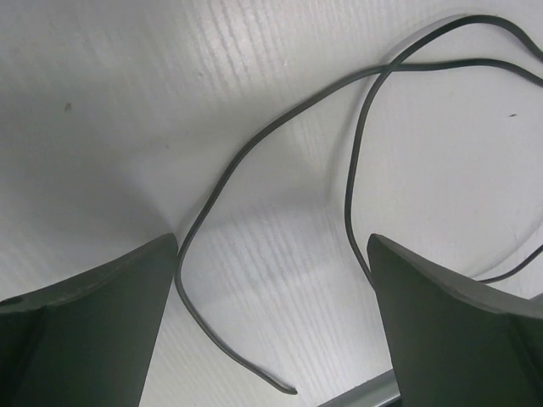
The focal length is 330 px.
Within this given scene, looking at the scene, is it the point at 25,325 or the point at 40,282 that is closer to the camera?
the point at 25,325

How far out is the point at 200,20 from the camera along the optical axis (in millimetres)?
116

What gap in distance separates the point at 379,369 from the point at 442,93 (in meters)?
0.21

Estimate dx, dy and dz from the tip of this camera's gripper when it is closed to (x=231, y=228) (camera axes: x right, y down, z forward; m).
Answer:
(-0.018, -0.008, 0.009)

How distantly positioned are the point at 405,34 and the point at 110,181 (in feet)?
0.45

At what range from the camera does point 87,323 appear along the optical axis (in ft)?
0.27

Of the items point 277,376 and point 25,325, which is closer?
point 25,325

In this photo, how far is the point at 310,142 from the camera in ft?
0.49

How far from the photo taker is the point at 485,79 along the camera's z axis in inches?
6.41

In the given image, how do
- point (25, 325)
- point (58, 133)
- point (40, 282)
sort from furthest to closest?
point (40, 282) > point (58, 133) > point (25, 325)

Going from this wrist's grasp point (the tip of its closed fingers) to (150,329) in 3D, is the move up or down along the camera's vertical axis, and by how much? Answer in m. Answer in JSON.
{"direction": "down", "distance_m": 0.027}

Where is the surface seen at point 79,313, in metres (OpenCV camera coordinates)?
(-0.045, 0.025, 0.077)

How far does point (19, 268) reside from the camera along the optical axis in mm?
136

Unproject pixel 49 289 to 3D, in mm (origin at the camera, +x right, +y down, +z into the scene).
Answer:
(-59, 22, 86)

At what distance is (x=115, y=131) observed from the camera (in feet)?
0.41

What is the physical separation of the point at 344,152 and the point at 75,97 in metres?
0.11

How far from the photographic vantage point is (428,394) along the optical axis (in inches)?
3.65

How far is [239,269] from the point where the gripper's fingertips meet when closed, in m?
0.03

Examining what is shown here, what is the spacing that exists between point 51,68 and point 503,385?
0.15m

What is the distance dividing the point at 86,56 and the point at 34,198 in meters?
0.06

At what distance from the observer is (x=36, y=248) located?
135 millimetres

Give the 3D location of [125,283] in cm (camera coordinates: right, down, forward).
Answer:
(-4.5, 2.3, 10.0)

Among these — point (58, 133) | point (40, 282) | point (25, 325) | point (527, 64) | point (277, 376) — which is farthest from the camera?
point (277, 376)

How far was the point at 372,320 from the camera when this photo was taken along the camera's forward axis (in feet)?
0.74

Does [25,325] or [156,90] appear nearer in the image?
[25,325]

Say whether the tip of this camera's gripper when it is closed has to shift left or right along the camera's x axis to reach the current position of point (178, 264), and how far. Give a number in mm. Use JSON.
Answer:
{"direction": "left", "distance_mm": 43}

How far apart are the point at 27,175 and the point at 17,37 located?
4.6 cm
